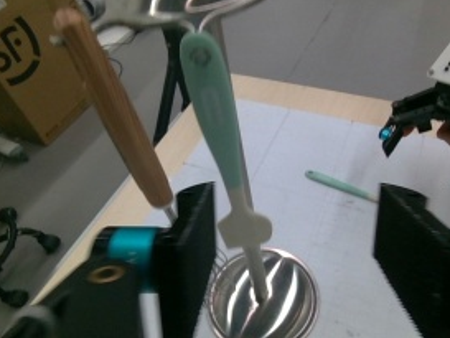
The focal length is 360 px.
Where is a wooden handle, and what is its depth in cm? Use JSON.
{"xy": [119, 119], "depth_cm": 17.4}
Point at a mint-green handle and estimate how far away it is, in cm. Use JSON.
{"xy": [206, 75], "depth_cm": 14.2}
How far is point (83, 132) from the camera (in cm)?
166.7
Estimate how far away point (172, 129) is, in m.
0.70
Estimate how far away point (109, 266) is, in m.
0.07
